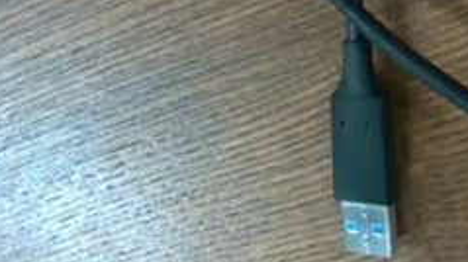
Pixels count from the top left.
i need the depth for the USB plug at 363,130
It's 14.2 cm away.
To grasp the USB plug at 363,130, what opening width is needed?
I'd say 1.3 cm.
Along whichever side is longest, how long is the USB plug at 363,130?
4.9 cm or so.
